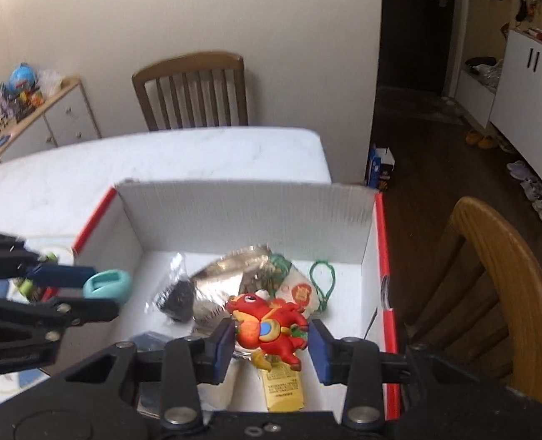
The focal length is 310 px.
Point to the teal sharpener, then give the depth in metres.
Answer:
(109, 286), 0.194 metres

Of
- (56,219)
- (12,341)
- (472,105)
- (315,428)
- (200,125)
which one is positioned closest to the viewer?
(315,428)

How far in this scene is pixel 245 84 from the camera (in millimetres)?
1209

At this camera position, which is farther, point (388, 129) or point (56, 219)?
point (388, 129)

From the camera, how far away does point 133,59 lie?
1108mm

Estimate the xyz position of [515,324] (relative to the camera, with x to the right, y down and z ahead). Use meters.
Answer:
(0.310, 0.121, 0.285)

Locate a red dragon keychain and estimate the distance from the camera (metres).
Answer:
[270, 328], 0.132 metres

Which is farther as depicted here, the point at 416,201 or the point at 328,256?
the point at 416,201

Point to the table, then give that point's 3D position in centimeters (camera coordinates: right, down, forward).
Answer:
[224,153], at (-8.2, -11.9, 53.9)

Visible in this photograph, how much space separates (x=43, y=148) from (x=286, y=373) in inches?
48.34

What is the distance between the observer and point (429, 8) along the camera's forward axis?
78.80 inches

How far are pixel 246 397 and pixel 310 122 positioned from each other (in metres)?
1.246

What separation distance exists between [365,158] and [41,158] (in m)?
1.327

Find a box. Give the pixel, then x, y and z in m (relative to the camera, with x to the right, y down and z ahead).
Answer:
(336, 222), at (0.065, 0.002, 0.307)

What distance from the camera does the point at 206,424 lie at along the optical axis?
51mm

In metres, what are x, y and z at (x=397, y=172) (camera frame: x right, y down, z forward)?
(0.740, -0.291, 1.716)

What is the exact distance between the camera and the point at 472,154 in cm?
188.5

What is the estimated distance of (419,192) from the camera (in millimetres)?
1580

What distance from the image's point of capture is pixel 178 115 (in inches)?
48.29

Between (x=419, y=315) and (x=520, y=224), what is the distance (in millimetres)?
1392

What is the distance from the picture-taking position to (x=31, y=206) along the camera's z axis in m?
0.502
